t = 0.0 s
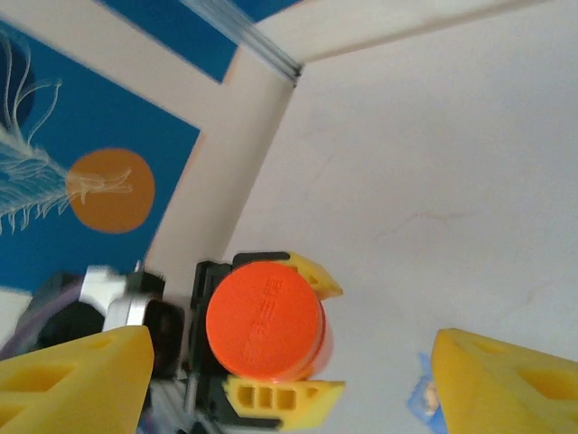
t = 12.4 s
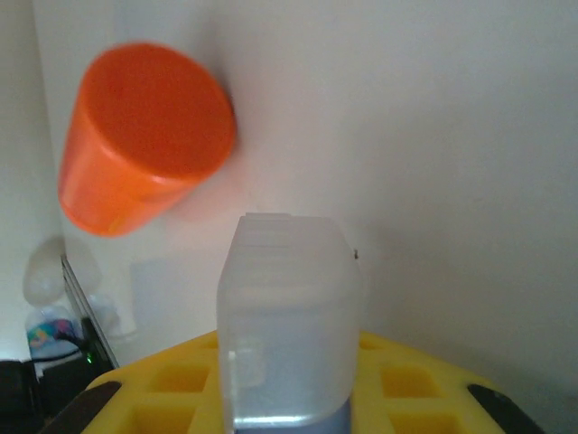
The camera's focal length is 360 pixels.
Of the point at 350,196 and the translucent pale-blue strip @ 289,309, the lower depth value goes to the translucent pale-blue strip @ 289,309.
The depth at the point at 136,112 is four inches.
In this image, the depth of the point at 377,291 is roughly four inches.
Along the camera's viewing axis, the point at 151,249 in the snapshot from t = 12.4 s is nine inches out.
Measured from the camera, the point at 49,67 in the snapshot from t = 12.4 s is eighteen inches away.
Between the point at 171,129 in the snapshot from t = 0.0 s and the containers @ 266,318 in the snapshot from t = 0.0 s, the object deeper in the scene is the point at 171,129 in the snapshot from t = 0.0 s.
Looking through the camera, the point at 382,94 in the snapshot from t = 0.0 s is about twenty-three inches away.
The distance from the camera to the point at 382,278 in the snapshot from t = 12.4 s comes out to four inches.
